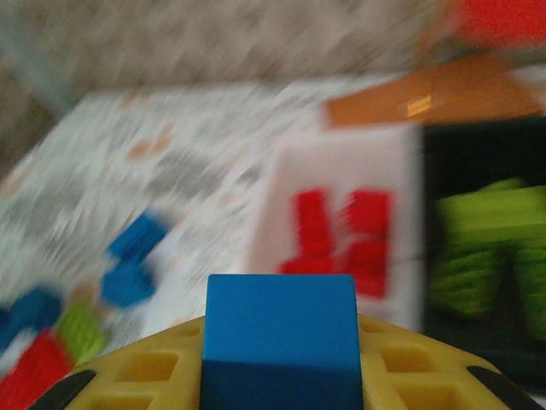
Suppose a lens blur is added that grows stronger with distance from the camera. Which of the blue lego at pixel (281, 349) or the red lego at pixel (367, 211) would be more blurred? Answer: The red lego.
The red lego at pixel (367, 211) sits toward which compass direction, west or east, if this photo was taken with the camera level and looking north? Answer: East.
A robot reported the red lego at pixel (367, 211) as the less distant object compared with the blue lego at pixel (281, 349). Was that report accurate? Answer: No.
From which side of the photo should a sideways-moving cover start so that the red lego at pixel (367, 211) stays visible longer than the blue lego at pixel (281, 349), left or right? Answer: Left.
Which direction, right or left, would a camera pan that heads toward the black container at pixel (469, 157)? Answer: Right.
